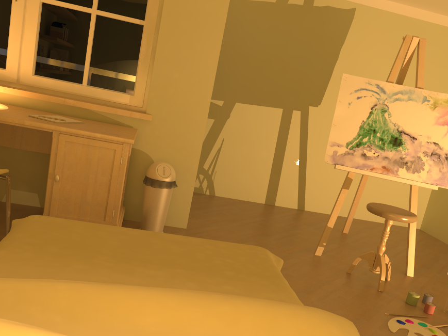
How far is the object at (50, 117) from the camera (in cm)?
288.1
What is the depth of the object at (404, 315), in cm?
282.8
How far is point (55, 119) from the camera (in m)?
2.947
